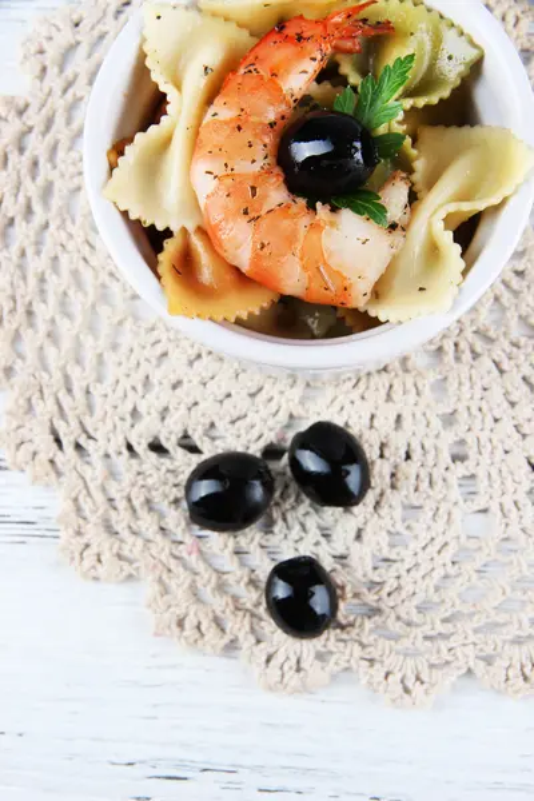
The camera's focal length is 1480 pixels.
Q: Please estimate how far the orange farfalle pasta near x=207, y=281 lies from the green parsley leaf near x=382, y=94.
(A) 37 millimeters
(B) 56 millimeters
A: B
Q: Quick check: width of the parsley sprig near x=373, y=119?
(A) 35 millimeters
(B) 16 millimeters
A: B
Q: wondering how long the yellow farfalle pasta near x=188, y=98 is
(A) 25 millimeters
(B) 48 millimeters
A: B
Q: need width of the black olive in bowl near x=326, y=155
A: 18 millimeters
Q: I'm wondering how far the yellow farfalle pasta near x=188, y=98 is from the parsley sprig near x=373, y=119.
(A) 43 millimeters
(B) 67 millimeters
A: A
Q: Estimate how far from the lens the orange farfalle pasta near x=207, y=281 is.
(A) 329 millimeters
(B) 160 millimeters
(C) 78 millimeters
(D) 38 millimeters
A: A
